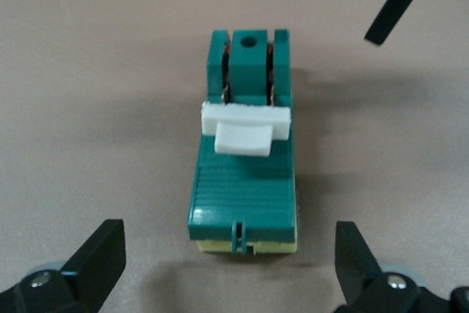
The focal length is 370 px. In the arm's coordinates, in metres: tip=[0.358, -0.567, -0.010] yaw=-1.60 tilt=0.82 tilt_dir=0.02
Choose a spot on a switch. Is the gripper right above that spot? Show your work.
Switch: pixel (243, 163)
Where the gripper would land: (230, 242)
Error right in the picture: about 0.008 m
Error up in the picture: about 0.023 m
Picture right, in the arm's axes = (cos(yaw), sin(yaw)) = (cos(-1.60), sin(-1.60)) = (-0.029, -1.000)
Picture up, in the arm's axes = (-sin(yaw), cos(yaw)) = (1.000, -0.029)
Move = error right * picture right + error up * picture up = 0.008 * (-0.029, -1.000) + 0.023 * (1.000, -0.029) = (0.023, -0.009) m
Target = tip + move = (0.358, -0.567) + (0.023, -0.009) = (0.381, -0.576) m
Distance to move = sqrt(0.023^2 + (-0.009)^2) = 0.025 m
Lined up (within 0.02 m)? 0.025 >= 0.02, so no
